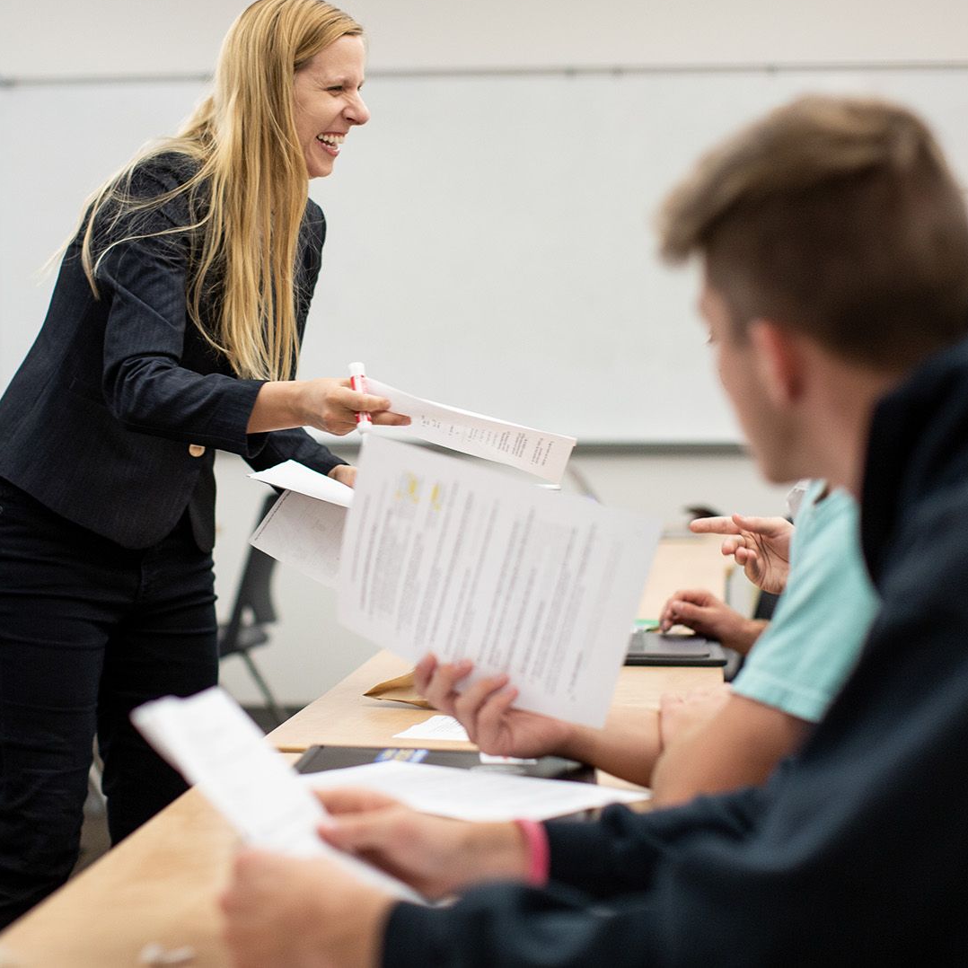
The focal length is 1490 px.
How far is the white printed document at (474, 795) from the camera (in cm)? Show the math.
Opposite edges: (304, 777), (644, 798)
Real size ≈ 26.6 cm
Apparent size = √((644 - 304)² + (798 - 777)²) = 341 px
Distance = focal length · real size / apparent size = 1490 · 26.6 / 341 = 116.2 cm
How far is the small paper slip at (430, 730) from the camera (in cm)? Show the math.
Opposite edges: (392, 736), (469, 740)
Real size ≈ 7.8 cm
Apparent size = √((469 - 392)² + (740 - 736)²) = 77 px
Distance = focal length · real size / apparent size = 1490 · 7.8 / 77 = 150.9 cm
